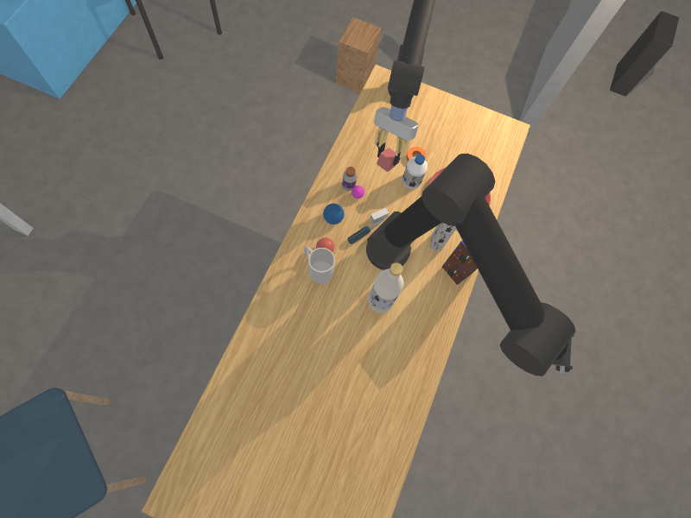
Input: From the camera, how far is the bottle at column 386, row 288?
A. 1.3 m
B. 9.5 m
C. 4.9 m
D. 2.5 m
Output: A
Input: Depth to the mug at column 320, row 263, please.
A. 2.7 m
B. 0.8 m
C. 1.5 m
D. 4.7 m
Output: C
Input: I need the actual distance from the cube at column 386, row 160 to the bottle at column 386, row 288, not the on-screen one.
A. 1.3 m
B. 0.6 m
C. 0.9 m
D. 0.4 m
Output: D
Input: I'd like the distance from the camera to the cube at column 386, row 160.
A. 1.4 m
B. 1.0 m
Output: A
Input: Given pixel column 591, row 417 and pixel column 319, row 268, return the one closer to the camera.
A. pixel column 319, row 268
B. pixel column 591, row 417
Output: A
Input: Is pixel column 534, row 255 more distant from the camera than 4 m?
A. Yes
B. No
Output: B
Input: distance camera pixel column 149, row 282
A. 2.4 m
B. 5.0 m
Output: A
Input: Give me the range from the camera to pixel column 440, row 230.
A. 1.4 m
B. 2.1 m
C. 1.0 m
Output: A
